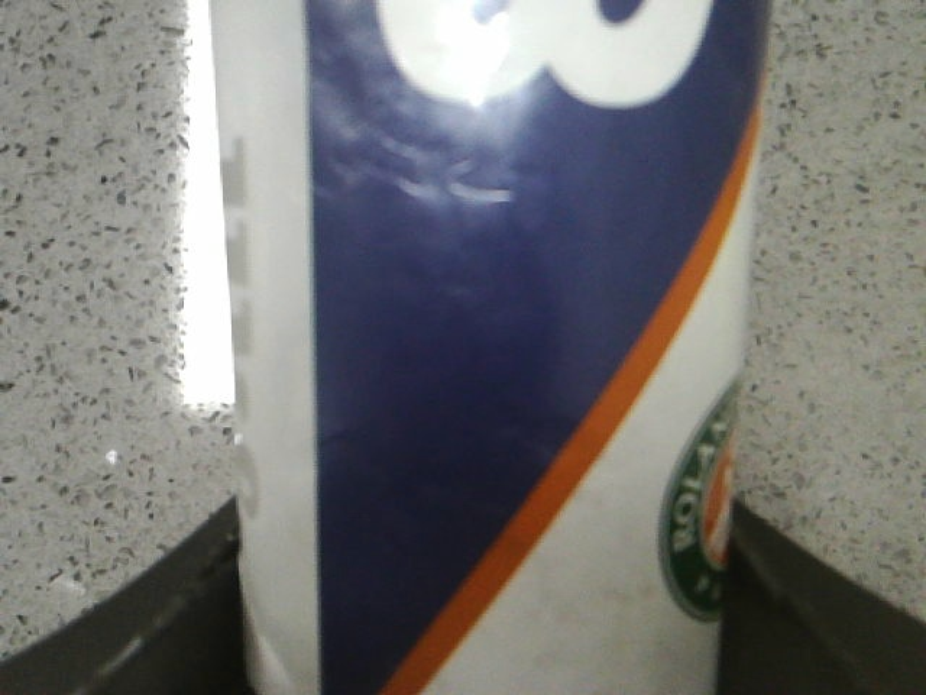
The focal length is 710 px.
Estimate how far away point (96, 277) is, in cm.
14.6
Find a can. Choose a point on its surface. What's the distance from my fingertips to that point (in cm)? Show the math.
Where the fingertips would meet: pixel (472, 525), depth ~ 11.7 cm
Can: pixel (489, 210), depth ~ 7.4 cm
Forward = object depth - fingertip depth = 7.4 - 11.7 = -4.3 cm
Right of the fingertips ~ 0.2 cm
Down from the fingertips ~ -4.5 cm
Distance = sqrt(forward**2 + right**2 + down**2) = sqrt((-4.3)**2 + 0.2**2 + (-4.5)**2) = 6.2 cm
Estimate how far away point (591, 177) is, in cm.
7.5
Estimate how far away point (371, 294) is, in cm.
7.6
